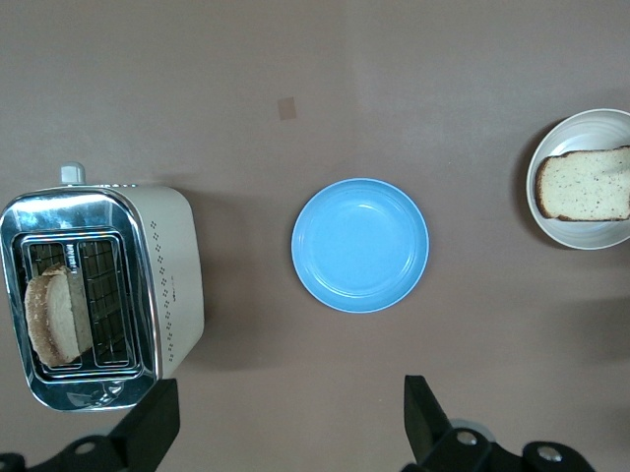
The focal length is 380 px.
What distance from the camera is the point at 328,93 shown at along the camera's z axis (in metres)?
0.547

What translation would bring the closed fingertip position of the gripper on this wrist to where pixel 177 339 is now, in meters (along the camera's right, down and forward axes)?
(-0.162, 0.060, 0.303)

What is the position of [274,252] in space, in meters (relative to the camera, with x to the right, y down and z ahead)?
(-0.067, 0.018, 0.581)

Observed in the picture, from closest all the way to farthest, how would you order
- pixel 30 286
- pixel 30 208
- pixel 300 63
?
pixel 30 286, pixel 30 208, pixel 300 63

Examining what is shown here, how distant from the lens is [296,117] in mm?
552

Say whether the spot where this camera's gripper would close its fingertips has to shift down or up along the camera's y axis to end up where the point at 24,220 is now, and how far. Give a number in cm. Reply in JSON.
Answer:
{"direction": "up", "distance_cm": 8.2}

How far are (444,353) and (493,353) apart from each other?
79 millimetres

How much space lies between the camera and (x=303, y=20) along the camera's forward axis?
20.98 inches

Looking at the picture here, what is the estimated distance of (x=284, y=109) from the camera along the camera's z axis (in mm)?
550

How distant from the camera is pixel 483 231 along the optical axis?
1.886 ft

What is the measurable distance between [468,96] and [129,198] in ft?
1.541

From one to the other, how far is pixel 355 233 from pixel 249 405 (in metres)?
0.330

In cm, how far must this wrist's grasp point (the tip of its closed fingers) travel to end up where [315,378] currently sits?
47.4

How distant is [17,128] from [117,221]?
323mm

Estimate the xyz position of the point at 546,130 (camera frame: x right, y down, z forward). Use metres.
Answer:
(0.334, -0.161, 0.553)

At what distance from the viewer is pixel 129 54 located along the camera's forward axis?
1.773 ft

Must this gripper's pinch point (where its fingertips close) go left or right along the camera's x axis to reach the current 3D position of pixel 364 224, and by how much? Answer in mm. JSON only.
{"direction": "right", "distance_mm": 79}

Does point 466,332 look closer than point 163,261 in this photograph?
No

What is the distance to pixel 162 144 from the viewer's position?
558 millimetres

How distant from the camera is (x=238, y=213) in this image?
0.573m

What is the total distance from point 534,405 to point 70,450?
69.5 cm

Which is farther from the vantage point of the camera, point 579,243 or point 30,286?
point 579,243

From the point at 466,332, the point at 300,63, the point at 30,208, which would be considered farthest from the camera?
the point at 466,332

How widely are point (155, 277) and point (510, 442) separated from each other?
2.016 ft

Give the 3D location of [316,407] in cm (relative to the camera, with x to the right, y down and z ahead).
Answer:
(-0.3, 27.3, 61.9)

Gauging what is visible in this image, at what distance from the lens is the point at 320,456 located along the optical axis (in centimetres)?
63.2
